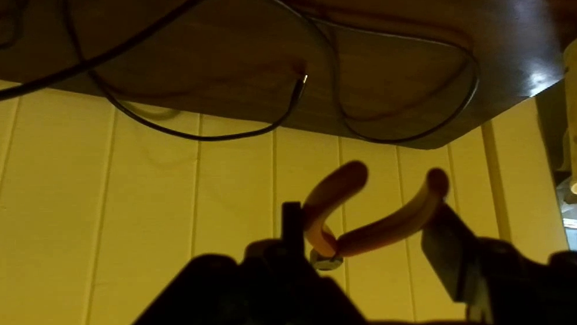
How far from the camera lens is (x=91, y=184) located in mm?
380

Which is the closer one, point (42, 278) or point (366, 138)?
point (42, 278)

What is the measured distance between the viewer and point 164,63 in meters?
0.347

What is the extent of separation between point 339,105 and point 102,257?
0.257 meters

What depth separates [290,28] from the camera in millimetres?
311

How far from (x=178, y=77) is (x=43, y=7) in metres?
0.110

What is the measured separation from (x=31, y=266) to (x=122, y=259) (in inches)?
2.68

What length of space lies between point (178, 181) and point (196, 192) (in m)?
0.021

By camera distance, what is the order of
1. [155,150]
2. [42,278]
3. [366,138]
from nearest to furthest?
1. [42,278]
2. [155,150]
3. [366,138]

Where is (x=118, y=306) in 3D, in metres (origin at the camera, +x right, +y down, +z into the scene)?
(-0.144, 0.122, 0.360)

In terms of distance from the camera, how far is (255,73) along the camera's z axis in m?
0.365

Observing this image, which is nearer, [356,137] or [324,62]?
[324,62]

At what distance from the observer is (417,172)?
530 mm

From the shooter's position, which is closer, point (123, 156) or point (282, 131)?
point (123, 156)

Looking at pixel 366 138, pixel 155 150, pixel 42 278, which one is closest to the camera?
pixel 42 278

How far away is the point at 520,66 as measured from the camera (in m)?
0.363

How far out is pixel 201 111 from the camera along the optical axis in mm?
422

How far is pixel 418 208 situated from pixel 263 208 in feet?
0.946

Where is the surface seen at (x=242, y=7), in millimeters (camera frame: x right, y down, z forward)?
(-31, -104, 289)

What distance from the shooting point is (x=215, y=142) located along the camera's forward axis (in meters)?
0.440

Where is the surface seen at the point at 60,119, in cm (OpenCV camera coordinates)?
(-20.6, -3.8, 38.7)

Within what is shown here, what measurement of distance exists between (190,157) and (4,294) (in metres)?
0.188

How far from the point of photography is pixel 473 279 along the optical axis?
0.122m
